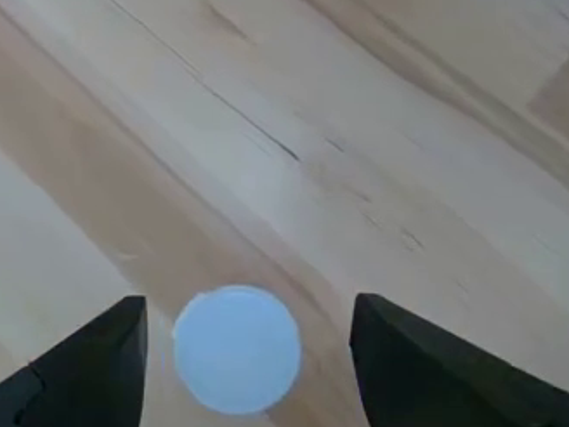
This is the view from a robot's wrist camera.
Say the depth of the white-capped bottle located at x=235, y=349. The white-capped bottle located at x=235, y=349 sits about 11 cm away.
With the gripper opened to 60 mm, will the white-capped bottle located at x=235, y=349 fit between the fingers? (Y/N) Y
